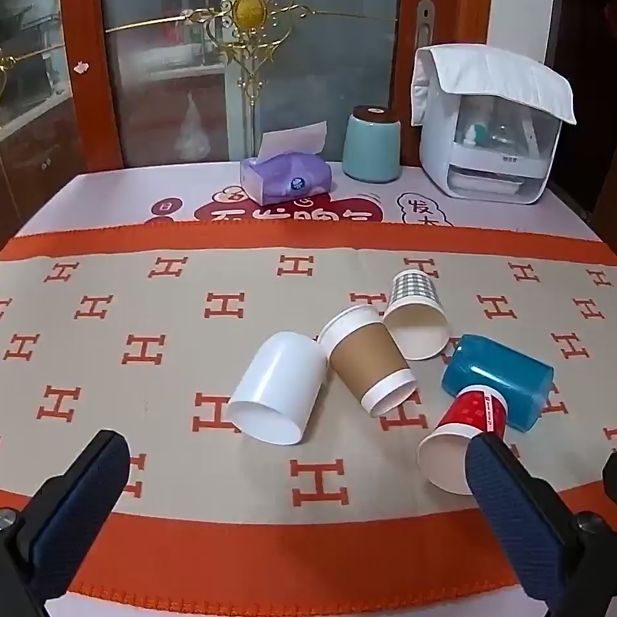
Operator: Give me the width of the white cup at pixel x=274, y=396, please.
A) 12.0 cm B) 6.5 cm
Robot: B
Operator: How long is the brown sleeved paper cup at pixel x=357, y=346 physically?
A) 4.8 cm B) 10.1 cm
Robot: B
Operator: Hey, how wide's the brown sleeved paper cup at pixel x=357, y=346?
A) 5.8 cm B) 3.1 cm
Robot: A
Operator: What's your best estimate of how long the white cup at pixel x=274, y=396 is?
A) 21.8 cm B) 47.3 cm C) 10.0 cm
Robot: C
